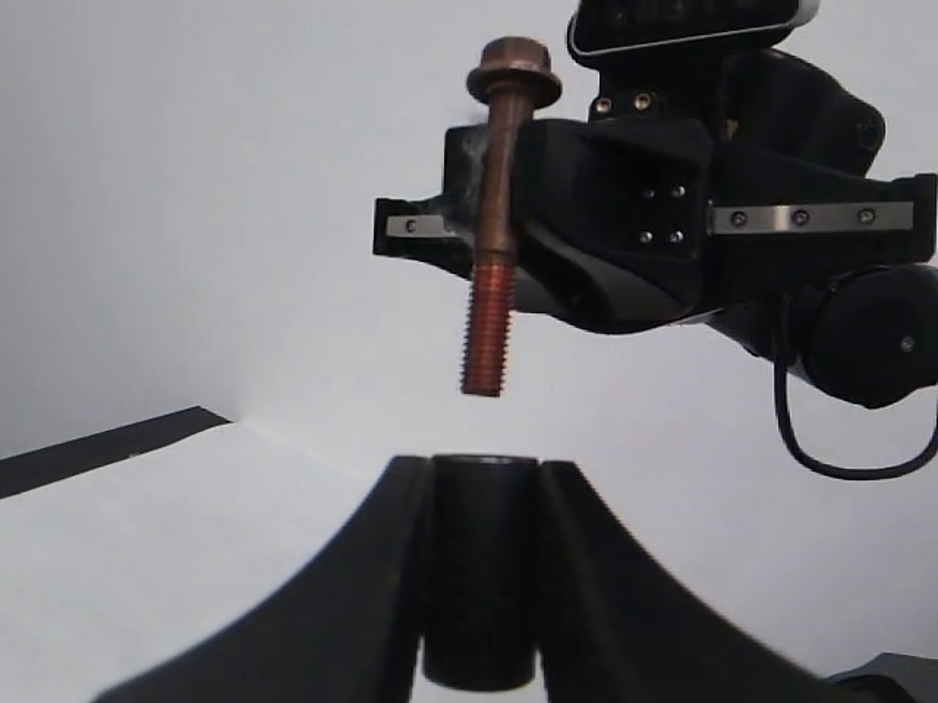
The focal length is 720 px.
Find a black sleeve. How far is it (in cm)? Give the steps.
Position in the image: (482, 588)
Opposite edges: (428, 572), (535, 575)
Size in pixels = √((535 − 428)² + (575 − 572)²) = 107 px
Real size ≈ 1.6 cm
Depth = focal length × real size / size in pixels = 720 × 1.6 / 107 = 10.8 cm
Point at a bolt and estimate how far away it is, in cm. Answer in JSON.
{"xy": [484, 337], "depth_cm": 14.6}
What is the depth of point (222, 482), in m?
0.741
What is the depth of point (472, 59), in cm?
69.9
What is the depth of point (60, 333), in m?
0.972
